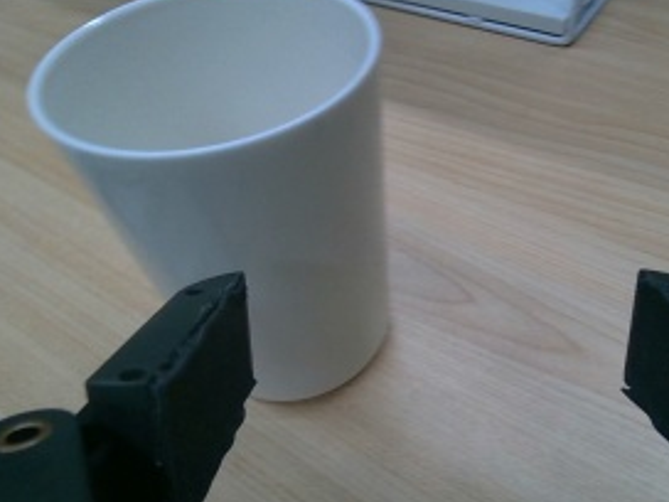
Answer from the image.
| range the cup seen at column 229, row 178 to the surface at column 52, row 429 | 5.1 cm |
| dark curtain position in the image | No dark curtain visible |
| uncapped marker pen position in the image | Uncapped marker pen not visible |
